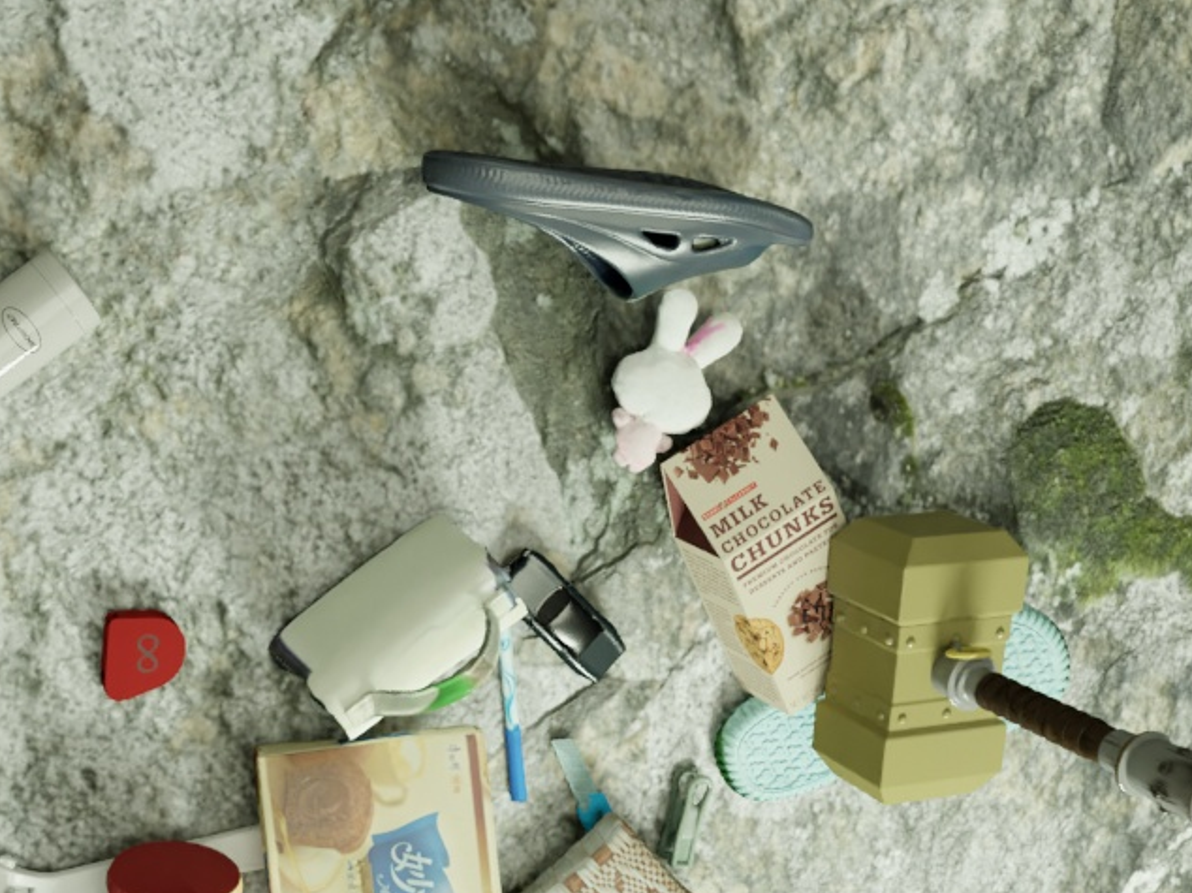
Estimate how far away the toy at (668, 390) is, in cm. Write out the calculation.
Edge pixels: (723, 313), (631, 472)
True span ≈ 12.5 cm
Span in pixels = √((723 - 631)² + (472 - 313)²) = 184 px
Focal length ≈ 1730 px
Depth = focal length × true span / span in pixels = 1730 × 12.5 / 184 = 117.5 cm
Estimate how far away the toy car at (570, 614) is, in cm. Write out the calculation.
Edge pixels: (507, 562), (613, 665)
True span ≈ 10.3 cm
Span in pixels = √((613 - 507)² + (665 - 562)²) = 148 px
Depth = focal length × true span / span in pixels = 1730 × 10.3 / 148 = 120.4 cm
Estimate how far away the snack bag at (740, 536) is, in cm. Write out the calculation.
Edge pixels: (692, 442), (811, 705)
True span ≈ 20.5 cm
Span in pixels = √((811 - 692)² + (705 - 442)²) = 289 px
Depth = focal length × true span / span in pixels = 1730 × 20.5 / 289 = 122.7 cm
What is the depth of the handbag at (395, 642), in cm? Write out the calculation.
Edge pixels: (316, 700), (491, 559)
True span ≈ 14.2 cm
Span in pixels = √((491 - 316)² + (700 - 559)²) = 225 px
Depth = focal length × true span / span in pixels = 1730 × 14.2 / 225 = 109.2 cm
